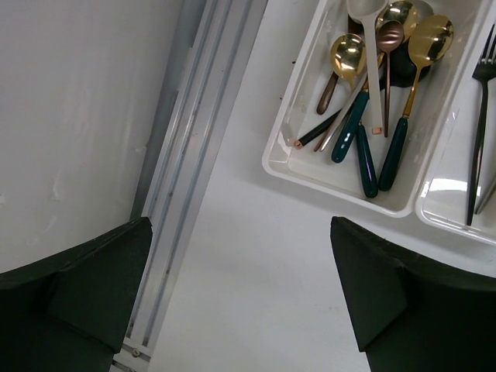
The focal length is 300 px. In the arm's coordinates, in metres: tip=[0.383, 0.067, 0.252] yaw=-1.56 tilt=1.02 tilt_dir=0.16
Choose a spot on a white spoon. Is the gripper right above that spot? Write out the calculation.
White spoon: at (364, 11)
Where the gripper would land: (290, 223)
Error right in the image ≈ 0.094 m
Error up in the image ≈ 0.235 m
Image right, in the arm's axes = (cos(yaw), sin(yaw)) = (cos(-1.56), sin(-1.56)) = (0.011, -1.000)
Image up, in the arm's axes = (-sin(yaw), cos(yaw)) = (1.000, 0.011)
Move = error right × image right + error up × image up = 0.094 × (0.011, -1.000) + 0.235 × (1.000, 0.011) = (0.236, -0.091) m
Target = tip + move = (0.383, 0.067) + (0.236, -0.091) = (0.619, -0.024) m
Length of the move = √(0.236² + (-0.091)²) = 0.253 m
Lined up (within 0.02 m)? 0.253 ≥ 0.02, so no
